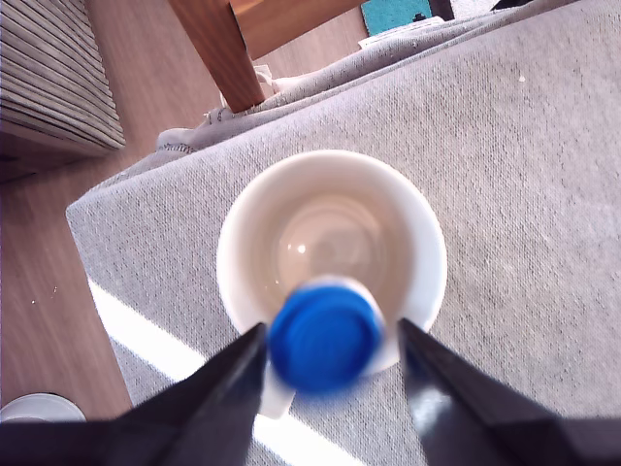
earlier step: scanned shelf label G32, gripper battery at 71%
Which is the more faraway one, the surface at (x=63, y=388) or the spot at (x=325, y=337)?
the surface at (x=63, y=388)

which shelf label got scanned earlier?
shelf label G32

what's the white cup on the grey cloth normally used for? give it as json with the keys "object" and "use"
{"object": "white cup", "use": "holding drinks"}

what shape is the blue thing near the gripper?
it looks round.

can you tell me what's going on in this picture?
a dark gripper is at the bottom of the view with a blurry blue object between its fingers, over a white cup on a grey cloth.

